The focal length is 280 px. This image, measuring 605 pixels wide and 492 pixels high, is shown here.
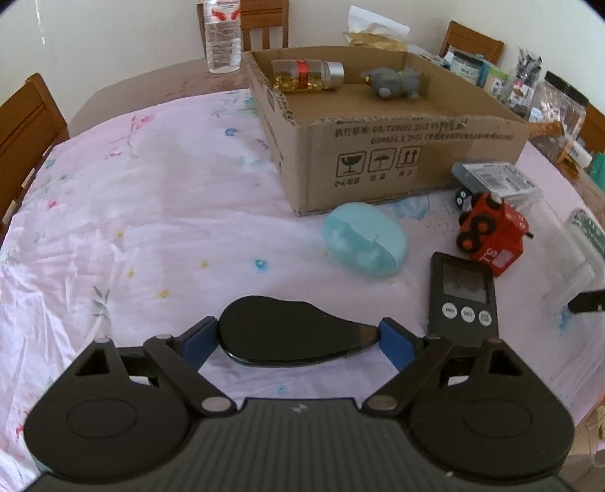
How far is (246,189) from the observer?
220mm

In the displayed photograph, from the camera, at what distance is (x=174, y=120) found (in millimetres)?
298

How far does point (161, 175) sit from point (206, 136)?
7.2cm

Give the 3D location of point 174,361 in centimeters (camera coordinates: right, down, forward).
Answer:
(-3.8, 3.3, 7.6)

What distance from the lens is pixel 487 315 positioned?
0.489 feet

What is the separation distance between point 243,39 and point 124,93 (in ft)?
2.602

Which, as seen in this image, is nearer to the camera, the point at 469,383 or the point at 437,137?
the point at 469,383

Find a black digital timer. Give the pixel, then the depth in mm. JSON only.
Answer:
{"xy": [463, 297], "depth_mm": 158}

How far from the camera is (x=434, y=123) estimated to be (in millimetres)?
164

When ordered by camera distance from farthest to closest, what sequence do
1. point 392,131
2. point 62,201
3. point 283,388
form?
1. point 62,201
2. point 392,131
3. point 283,388

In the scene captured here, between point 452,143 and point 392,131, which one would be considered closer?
point 392,131

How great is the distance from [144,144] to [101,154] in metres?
0.063

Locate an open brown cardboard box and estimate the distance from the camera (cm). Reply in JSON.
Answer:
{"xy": [397, 159], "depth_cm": 18.3}

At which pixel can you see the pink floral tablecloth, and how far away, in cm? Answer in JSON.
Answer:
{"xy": [151, 212], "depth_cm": 20.2}

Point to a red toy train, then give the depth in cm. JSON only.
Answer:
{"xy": [491, 236], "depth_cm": 15.8}

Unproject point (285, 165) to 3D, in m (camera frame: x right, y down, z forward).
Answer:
(-0.010, -0.062, 0.191)

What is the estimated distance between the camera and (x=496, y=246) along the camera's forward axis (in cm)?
15.9

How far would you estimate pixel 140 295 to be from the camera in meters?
0.159

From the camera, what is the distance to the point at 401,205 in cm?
21.5

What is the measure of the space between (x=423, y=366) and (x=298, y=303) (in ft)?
0.273

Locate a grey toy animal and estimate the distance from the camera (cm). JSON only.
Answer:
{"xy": [395, 82], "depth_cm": 28.9}

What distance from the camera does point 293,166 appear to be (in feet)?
0.552

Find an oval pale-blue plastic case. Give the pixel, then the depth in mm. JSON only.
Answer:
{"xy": [364, 239], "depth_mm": 168}
